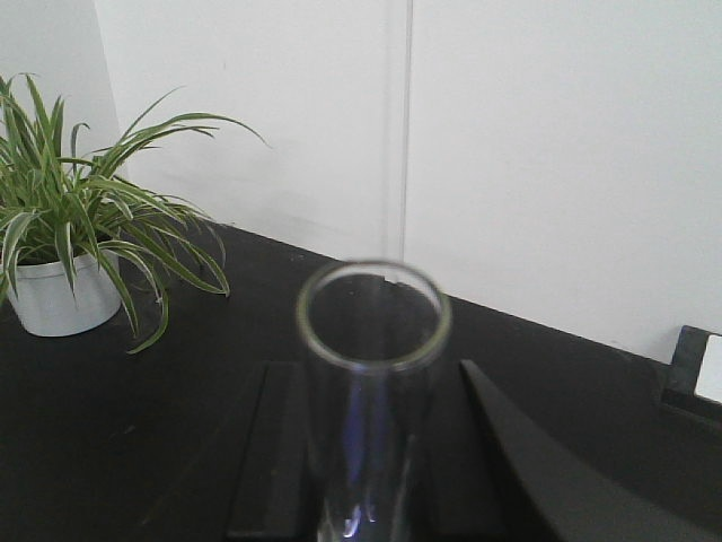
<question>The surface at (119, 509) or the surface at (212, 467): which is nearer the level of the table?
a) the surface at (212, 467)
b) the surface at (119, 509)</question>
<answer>b)</answer>
